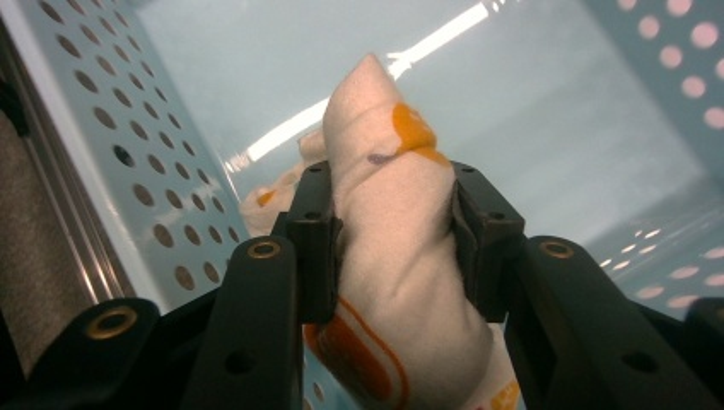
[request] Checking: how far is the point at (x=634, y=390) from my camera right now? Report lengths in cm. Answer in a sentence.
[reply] The point at (x=634, y=390) sits about 5 cm away.
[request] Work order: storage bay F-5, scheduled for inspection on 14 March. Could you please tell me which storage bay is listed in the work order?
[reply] The work order lists storage bay F-5.
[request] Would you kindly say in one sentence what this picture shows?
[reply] A black gripper holds a crumpled, patterned piece of fabric over a light blue plastic basket.
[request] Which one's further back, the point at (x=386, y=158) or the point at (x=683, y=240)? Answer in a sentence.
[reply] The point at (x=683, y=240), it's more distant.
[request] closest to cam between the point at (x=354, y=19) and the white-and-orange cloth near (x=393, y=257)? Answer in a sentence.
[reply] The white-and-orange cloth near (x=393, y=257) is nearer.
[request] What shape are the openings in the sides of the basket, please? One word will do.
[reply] Round
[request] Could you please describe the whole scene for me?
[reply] A black two-jawed gripper is holding a bunched-up white cloth with orange printed designs. Below it is a pale blue plastic basket with rows of round holes in its sides. A strip of light reflects off the basket's shiny bottom, and a dark brownish surface shows at the left edge.
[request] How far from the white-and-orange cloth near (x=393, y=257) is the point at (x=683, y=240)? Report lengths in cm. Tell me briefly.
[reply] About 16 cm.
